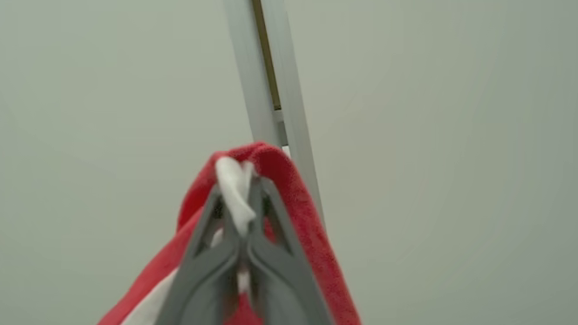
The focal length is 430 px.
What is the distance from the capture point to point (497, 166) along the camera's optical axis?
0.550 metres

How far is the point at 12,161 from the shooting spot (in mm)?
706

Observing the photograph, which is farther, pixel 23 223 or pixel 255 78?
pixel 23 223

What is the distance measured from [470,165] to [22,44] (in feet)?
2.270

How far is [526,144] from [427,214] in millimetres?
139

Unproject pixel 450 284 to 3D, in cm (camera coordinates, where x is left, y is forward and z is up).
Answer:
(-20.7, 59.1, -15.8)

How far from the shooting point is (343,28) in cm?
55.4

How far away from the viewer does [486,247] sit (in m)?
0.572

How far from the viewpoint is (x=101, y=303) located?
72.7 centimetres

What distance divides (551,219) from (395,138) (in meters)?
0.200

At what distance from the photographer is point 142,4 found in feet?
1.960

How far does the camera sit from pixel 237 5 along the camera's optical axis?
57.0cm

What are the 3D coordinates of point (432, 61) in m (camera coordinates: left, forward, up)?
(-0.171, 0.541, 0.121)

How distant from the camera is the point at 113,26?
614mm

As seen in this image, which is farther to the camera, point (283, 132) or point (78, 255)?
point (78, 255)

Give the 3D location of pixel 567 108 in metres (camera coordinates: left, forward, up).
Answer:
(-0.311, 0.523, 0.061)

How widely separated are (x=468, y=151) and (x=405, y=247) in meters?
0.146

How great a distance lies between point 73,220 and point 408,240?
1.762 ft

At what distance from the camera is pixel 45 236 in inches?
28.47

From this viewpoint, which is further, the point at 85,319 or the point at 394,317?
the point at 85,319

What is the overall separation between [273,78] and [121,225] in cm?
34.9
